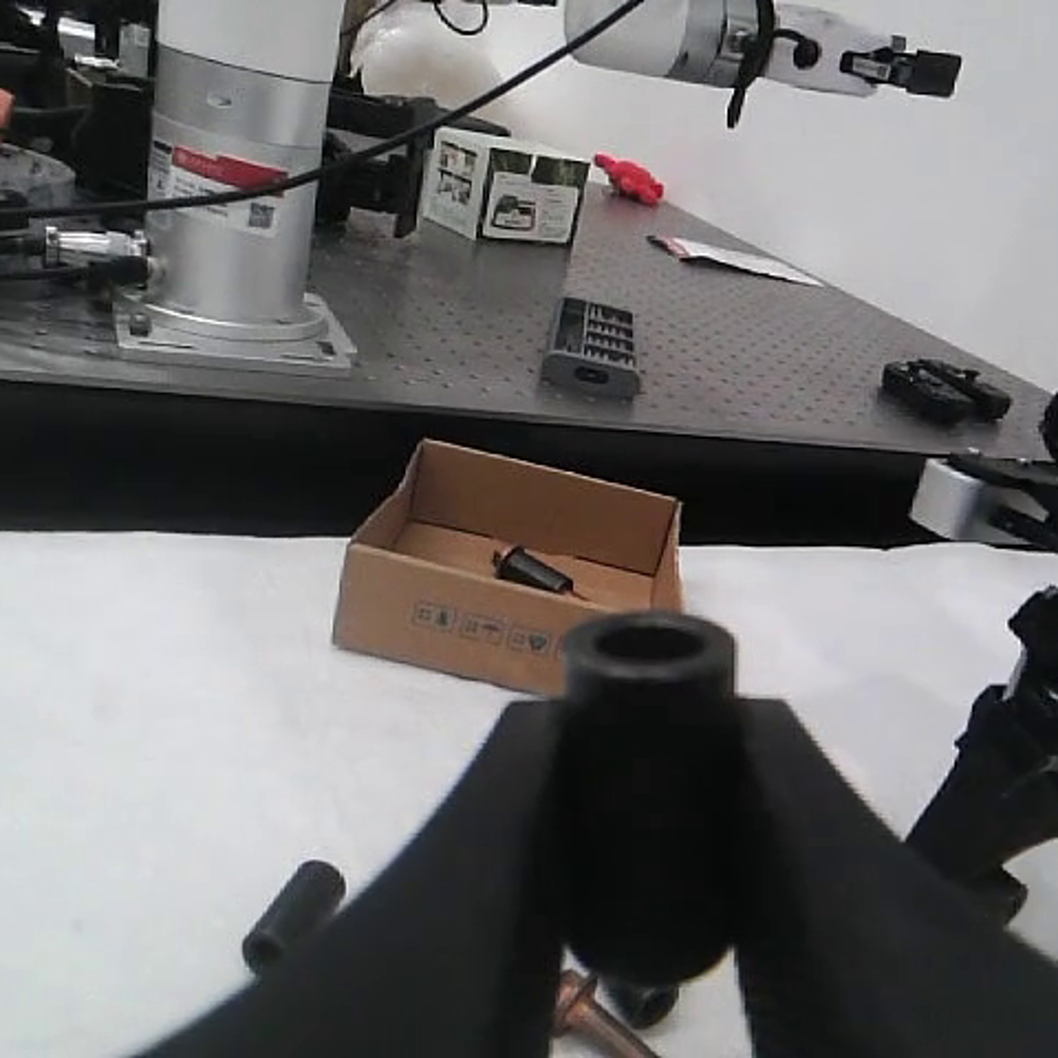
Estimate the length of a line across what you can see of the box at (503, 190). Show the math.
Real size: about 9.9 cm
Endpoints: (494, 238), (513, 141)
Apparent size = sqrt((513 - 494)^2 + (238 - 141)^2) = 99 px
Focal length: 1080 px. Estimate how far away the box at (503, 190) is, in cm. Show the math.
Depth = focal length * real size / apparent size = 1080 * 9.9 / 99 = 108.0 cm
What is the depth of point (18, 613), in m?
0.45
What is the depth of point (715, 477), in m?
0.74
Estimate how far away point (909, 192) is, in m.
1.31
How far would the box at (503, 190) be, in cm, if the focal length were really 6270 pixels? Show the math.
Depth = focal length * real size / apparent size = 6270 * 9.9 / 99 = 627.0 cm
